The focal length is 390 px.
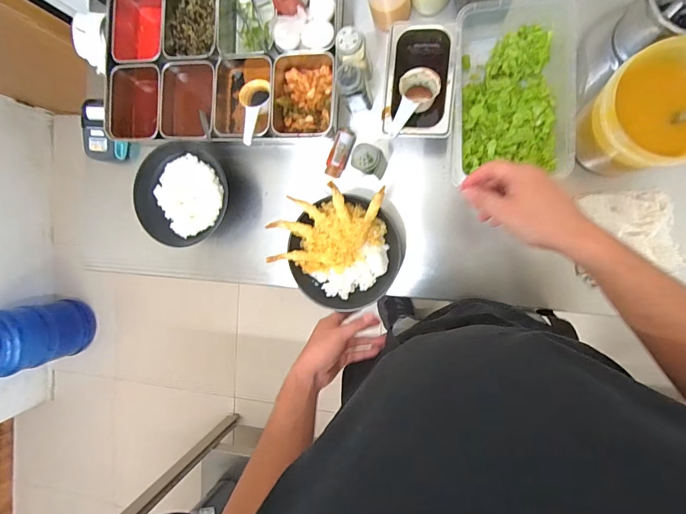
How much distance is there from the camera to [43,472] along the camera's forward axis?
65.88 inches

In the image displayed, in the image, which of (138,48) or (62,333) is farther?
(62,333)

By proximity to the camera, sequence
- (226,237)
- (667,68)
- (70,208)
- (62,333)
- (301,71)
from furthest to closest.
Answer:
(70,208), (62,333), (226,237), (301,71), (667,68)

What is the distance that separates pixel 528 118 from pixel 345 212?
30.3cm

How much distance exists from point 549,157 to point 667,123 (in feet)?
0.442

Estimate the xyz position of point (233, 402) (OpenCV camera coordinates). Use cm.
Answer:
(-43.2, 57.6, 152.4)

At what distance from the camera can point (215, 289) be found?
1471 mm

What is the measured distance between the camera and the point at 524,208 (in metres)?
0.388

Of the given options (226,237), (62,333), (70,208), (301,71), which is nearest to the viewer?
(301,71)

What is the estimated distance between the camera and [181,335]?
1.474 meters

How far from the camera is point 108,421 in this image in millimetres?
1657

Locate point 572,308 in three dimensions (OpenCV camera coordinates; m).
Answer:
(0.426, 0.096, 0.713)

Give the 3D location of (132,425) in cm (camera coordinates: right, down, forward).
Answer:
(-91.7, 73.5, 167.6)

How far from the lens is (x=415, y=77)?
602mm

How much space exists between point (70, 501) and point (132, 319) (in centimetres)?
89.2

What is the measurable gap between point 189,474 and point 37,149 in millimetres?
1311

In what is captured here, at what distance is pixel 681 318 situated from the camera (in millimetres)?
318

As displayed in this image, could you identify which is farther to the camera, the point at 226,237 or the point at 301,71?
the point at 226,237

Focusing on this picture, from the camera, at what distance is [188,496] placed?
1.157m

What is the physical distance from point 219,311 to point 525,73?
1285 mm

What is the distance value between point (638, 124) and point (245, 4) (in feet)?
2.081

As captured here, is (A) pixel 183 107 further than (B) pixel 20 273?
No

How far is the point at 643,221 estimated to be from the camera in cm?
55.9
